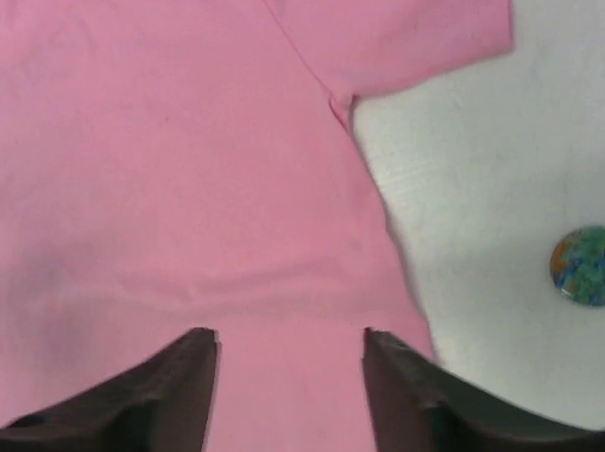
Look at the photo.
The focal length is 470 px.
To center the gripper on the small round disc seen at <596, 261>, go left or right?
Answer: Right
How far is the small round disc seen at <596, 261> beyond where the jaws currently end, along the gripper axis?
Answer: About 3.0 in
